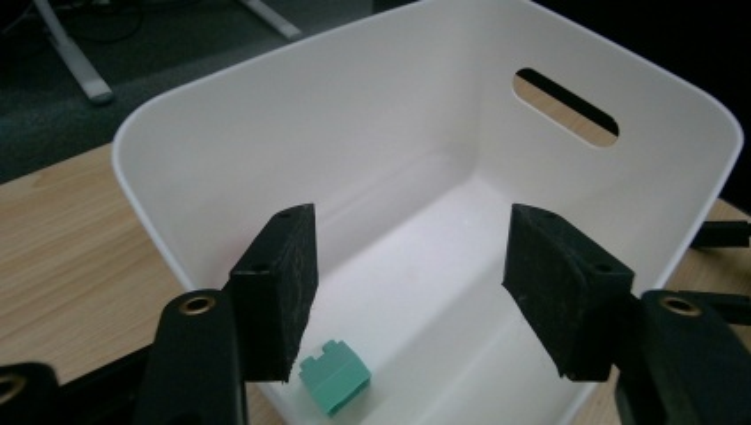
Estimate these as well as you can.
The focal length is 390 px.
Does the width of the teal block at (335, 374) exceed 0.8 inches? -> yep
From the white bin at (371, 123) to the teal block at (335, 374): what is the 3D move in camera-relative left/right, up/down and forward/back? Give it in inches. -> left: 0.8 / down: 6.1 / back: 2.2
